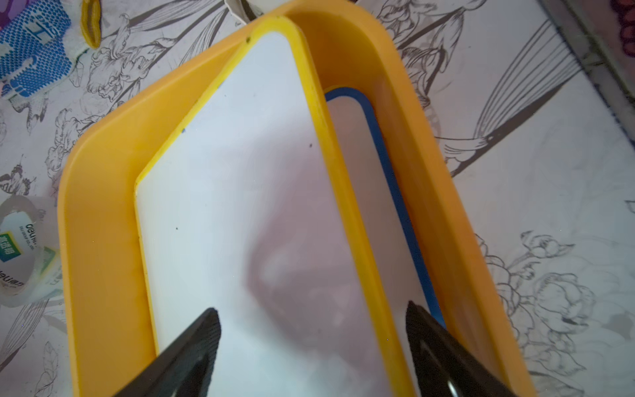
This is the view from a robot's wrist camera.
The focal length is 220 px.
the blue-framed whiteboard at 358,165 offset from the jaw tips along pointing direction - 2.7 in
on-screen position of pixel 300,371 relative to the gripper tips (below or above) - Below
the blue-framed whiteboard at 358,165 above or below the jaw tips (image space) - Above
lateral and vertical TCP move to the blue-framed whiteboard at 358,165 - Right 1.1 in, up 1.6 in
